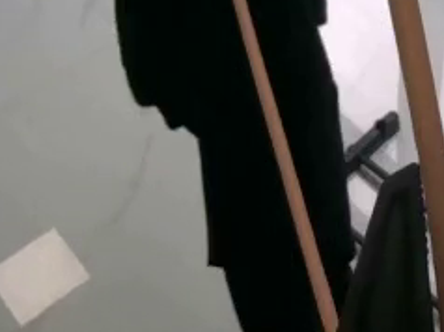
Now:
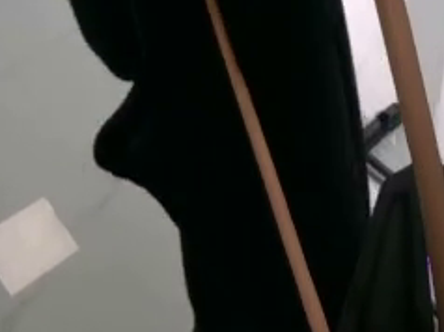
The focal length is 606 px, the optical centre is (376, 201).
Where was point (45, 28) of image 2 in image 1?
[62, 54]
